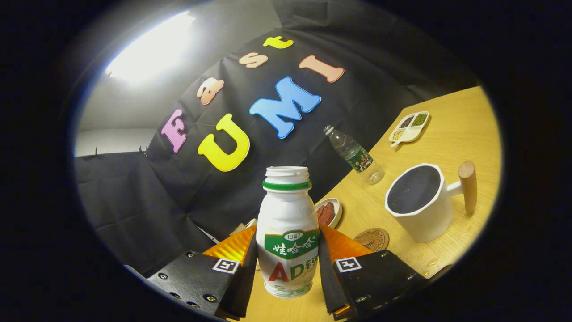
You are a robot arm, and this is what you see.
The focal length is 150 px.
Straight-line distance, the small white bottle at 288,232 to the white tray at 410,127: 51.8cm.
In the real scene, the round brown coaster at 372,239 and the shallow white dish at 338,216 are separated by 13.5cm, point to point.
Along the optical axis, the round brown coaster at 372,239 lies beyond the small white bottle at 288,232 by 7.5cm.
